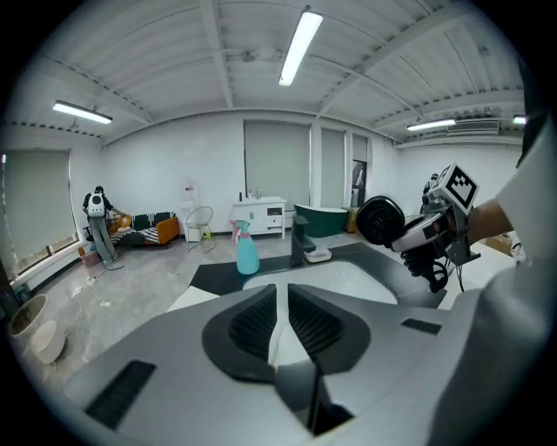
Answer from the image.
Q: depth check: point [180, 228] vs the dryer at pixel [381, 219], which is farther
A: Point [180, 228]
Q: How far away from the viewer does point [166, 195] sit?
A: 2.34 metres
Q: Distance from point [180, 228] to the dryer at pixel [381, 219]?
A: 3.39 metres
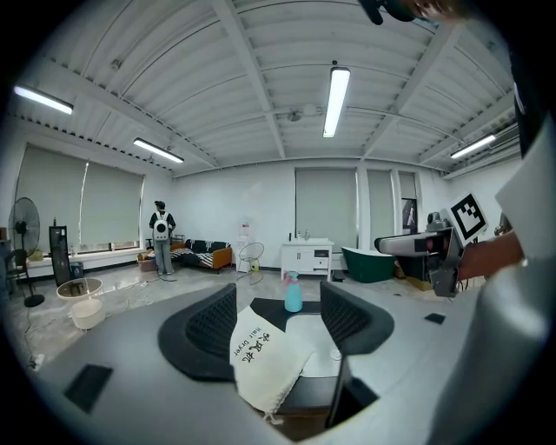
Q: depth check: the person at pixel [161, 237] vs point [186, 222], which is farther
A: Point [186, 222]
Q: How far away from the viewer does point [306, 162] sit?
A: 3.01 metres
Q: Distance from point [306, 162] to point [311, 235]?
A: 1.81 metres
